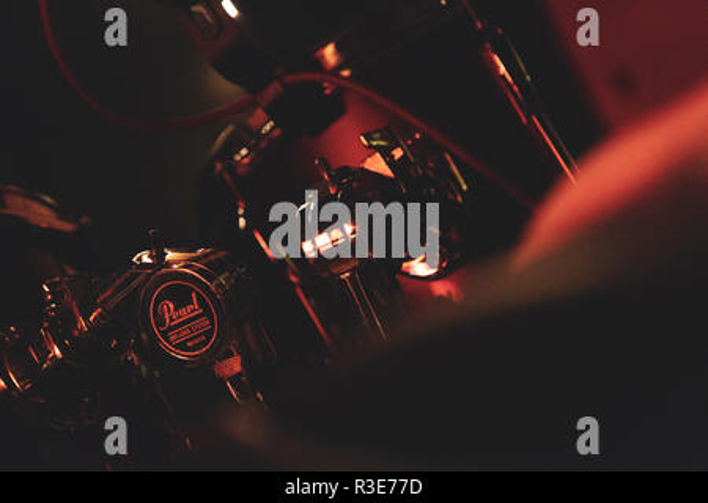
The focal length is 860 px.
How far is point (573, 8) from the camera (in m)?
0.517
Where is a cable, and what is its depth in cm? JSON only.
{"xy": [416, 124], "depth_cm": 53.3}
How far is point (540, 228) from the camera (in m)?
0.539
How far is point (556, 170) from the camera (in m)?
0.530
